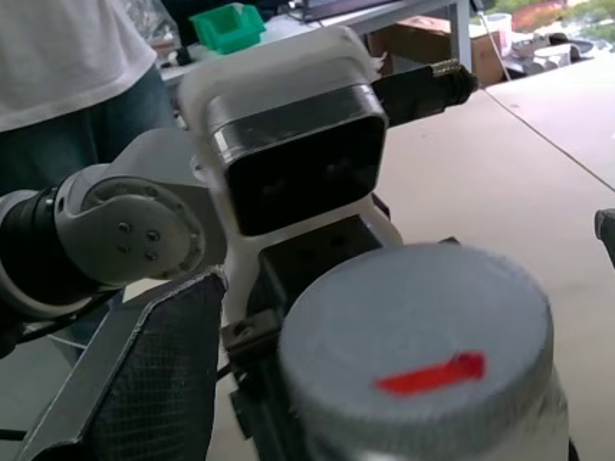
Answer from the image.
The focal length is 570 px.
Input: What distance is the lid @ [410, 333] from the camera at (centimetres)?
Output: 9.0
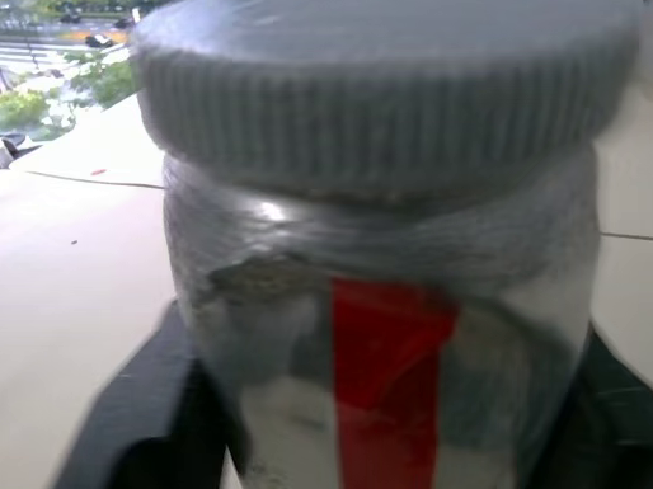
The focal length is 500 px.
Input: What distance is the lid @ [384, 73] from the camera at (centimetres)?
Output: 4.7
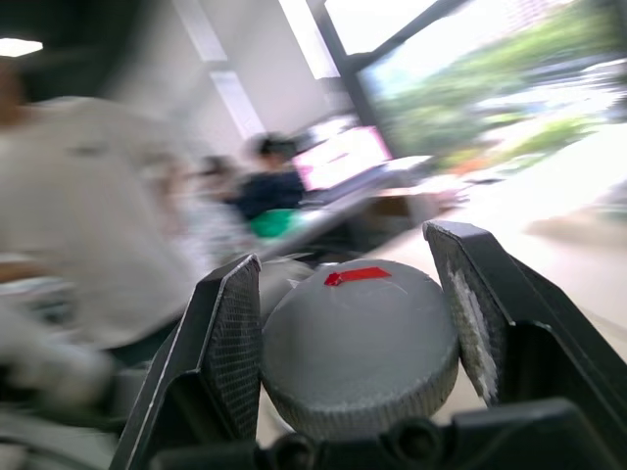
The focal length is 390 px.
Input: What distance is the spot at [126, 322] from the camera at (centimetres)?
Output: 103.8
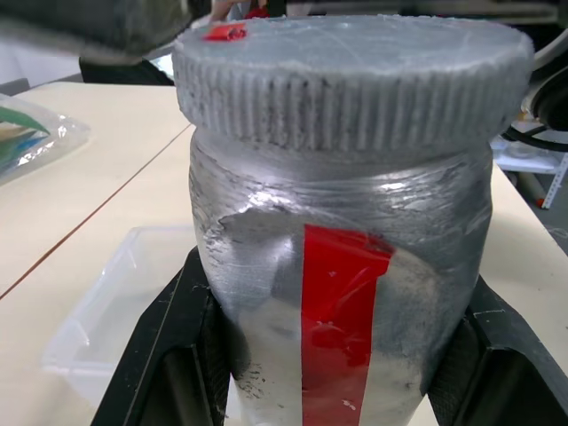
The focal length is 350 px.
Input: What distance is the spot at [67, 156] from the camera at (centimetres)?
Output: 37.1
